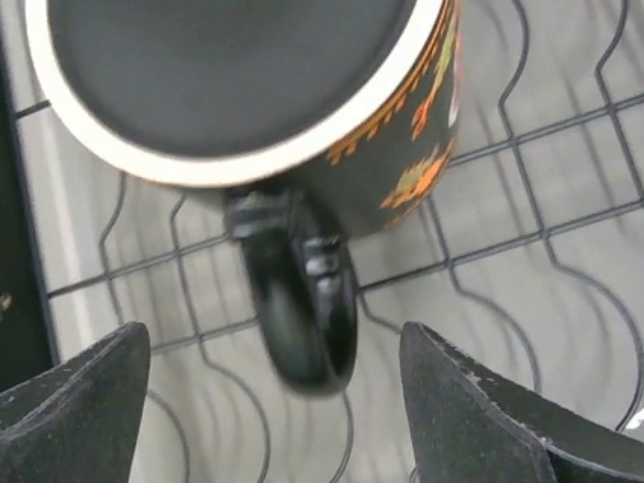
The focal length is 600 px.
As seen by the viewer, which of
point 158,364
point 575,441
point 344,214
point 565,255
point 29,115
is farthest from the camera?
point 29,115

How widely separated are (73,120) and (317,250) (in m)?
0.077

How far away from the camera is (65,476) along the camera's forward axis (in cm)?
8.8

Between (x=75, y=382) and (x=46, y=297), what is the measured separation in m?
0.178

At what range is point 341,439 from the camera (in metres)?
0.243

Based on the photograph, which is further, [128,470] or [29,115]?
[29,115]

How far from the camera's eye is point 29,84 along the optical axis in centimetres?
28.8

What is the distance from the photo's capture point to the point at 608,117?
23.6cm

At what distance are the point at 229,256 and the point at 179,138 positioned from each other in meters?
0.135

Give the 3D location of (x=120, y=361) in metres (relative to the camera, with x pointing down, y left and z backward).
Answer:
(0.024, 0.041, -0.118)

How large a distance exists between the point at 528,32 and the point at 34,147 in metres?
0.240

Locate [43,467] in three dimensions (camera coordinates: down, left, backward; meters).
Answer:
(0.032, 0.039, -0.080)

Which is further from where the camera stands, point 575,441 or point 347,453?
point 347,453

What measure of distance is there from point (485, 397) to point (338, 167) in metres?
0.063

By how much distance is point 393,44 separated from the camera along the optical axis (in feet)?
0.410

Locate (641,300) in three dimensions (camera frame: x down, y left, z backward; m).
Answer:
(0.022, -0.118, -0.225)

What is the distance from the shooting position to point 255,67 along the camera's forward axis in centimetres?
13.2

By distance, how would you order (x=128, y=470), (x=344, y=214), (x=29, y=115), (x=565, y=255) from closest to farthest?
(x=128, y=470) → (x=344, y=214) → (x=565, y=255) → (x=29, y=115)

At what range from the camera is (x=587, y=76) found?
9.40 inches

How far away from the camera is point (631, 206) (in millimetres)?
228

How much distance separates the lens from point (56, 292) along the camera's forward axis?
0.916 feet

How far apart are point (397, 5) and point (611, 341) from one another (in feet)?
0.528

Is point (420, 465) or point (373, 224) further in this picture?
point (373, 224)
